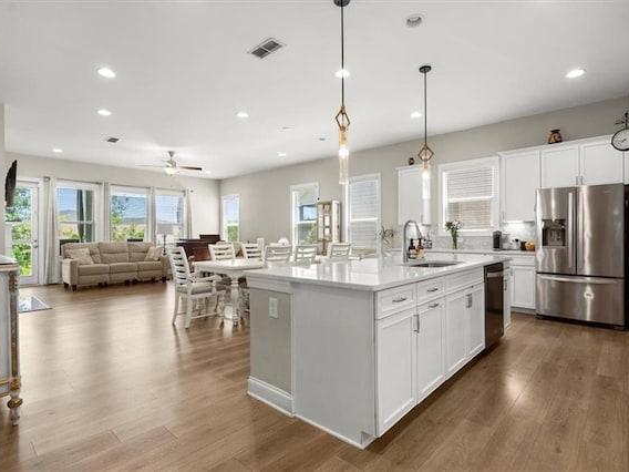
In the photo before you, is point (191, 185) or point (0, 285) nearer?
point (0, 285)

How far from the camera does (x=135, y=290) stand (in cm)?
733

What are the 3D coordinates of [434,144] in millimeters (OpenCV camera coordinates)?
(2135, -1621, 6269)

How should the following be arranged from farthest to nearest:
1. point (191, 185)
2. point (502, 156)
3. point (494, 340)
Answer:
point (191, 185)
point (502, 156)
point (494, 340)

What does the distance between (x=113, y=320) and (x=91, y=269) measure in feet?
11.5

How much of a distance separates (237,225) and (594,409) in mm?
9587

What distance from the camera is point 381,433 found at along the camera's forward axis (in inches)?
73.6

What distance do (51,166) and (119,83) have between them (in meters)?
5.67

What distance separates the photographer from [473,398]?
96.6 inches

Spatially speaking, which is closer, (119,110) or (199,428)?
(199,428)

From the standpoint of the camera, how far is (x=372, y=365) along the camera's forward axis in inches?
72.6

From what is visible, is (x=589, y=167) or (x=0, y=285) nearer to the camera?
(x=0, y=285)

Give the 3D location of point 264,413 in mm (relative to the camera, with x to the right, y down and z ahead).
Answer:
(-321, 1136, 2280)

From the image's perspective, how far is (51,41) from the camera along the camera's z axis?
3229 mm

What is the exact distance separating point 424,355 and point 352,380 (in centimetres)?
61

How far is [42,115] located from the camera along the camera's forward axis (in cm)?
530

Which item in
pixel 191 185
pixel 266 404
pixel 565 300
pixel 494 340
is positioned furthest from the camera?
pixel 191 185

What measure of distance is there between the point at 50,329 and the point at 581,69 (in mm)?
6741

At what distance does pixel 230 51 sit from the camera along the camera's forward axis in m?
3.41

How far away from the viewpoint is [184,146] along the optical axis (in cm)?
718

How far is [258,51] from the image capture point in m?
3.41

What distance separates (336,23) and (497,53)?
1.68 m

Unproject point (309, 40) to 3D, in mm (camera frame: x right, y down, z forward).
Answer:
(-43, -1754, 3193)
